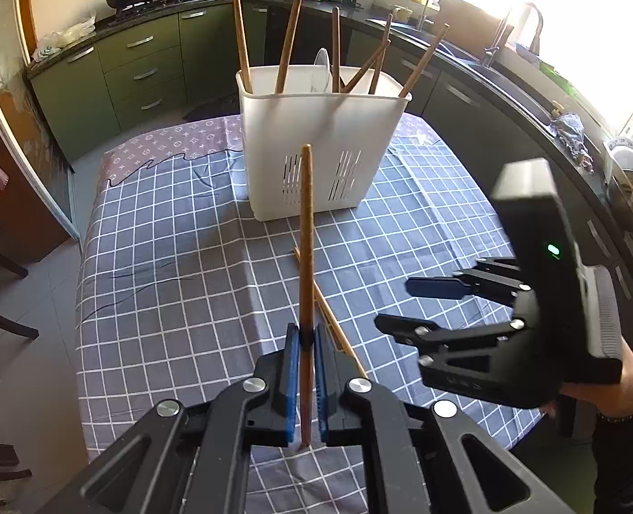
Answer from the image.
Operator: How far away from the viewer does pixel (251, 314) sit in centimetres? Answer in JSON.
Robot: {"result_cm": 24.7}
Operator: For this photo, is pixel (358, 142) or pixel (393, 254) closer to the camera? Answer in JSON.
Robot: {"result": "pixel (358, 142)"}
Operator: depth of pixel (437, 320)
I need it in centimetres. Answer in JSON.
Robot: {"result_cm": 27.3}
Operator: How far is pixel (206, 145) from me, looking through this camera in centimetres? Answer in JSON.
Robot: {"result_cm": 35.6}
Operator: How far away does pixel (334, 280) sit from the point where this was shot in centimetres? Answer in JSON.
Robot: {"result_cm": 27.8}
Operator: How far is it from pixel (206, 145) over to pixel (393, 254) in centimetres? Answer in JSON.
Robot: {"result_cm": 30.2}
